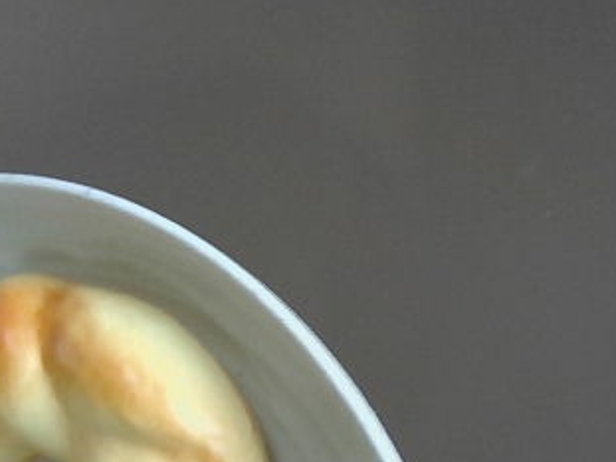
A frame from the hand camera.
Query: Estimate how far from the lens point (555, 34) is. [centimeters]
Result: 24.2 centimeters
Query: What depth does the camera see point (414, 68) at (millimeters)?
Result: 261 millimeters
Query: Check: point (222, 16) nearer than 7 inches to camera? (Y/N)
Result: N
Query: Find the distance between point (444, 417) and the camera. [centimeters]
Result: 25.2 centimeters
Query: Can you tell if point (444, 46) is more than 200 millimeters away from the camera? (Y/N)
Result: Y
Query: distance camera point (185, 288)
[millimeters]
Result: 206 millimeters
